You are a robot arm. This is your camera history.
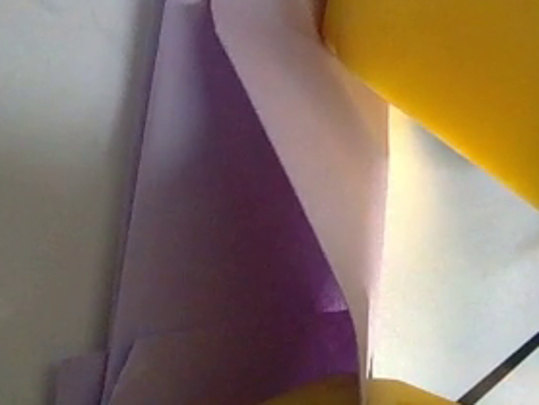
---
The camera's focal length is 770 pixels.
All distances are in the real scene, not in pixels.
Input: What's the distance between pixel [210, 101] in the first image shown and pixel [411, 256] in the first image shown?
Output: About 62 mm
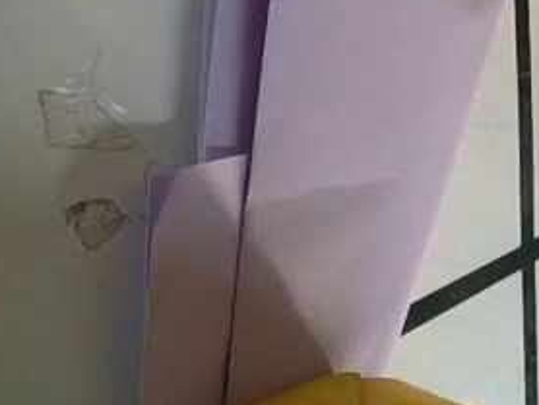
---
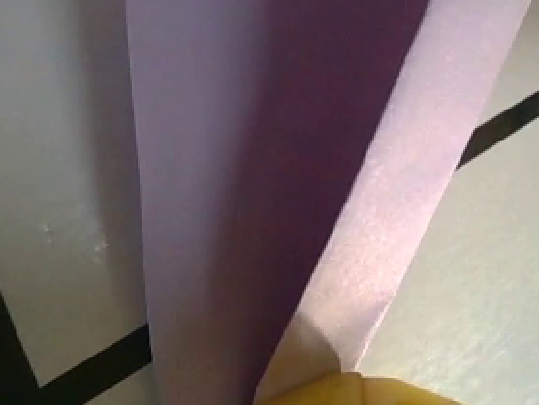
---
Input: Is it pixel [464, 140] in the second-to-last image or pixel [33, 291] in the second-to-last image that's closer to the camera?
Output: Pixel [33, 291] in the second-to-last image
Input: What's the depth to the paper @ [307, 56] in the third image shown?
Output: About 82 mm
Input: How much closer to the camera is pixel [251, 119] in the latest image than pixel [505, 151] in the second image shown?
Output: 37 mm
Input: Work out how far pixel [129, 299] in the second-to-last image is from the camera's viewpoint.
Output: About 79 mm
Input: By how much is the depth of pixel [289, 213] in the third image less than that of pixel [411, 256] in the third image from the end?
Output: 50 mm
